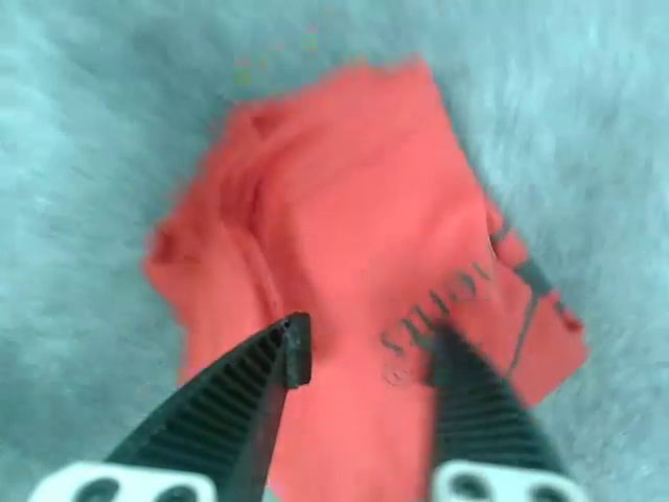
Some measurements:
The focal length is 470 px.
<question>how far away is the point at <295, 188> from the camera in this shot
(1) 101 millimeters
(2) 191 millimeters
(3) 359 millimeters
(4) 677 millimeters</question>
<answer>2</answer>
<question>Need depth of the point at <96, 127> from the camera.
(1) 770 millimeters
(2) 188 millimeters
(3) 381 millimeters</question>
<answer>2</answer>
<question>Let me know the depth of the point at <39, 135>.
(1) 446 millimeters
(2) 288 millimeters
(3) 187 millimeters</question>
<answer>3</answer>
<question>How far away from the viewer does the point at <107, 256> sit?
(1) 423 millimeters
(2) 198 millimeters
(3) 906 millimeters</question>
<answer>2</answer>
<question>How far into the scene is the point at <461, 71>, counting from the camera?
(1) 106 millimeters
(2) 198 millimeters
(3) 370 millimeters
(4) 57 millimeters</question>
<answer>2</answer>
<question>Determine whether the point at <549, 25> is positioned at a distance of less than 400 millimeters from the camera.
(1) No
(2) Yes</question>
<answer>2</answer>
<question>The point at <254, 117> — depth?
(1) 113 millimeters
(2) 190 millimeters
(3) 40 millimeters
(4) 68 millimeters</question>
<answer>2</answer>
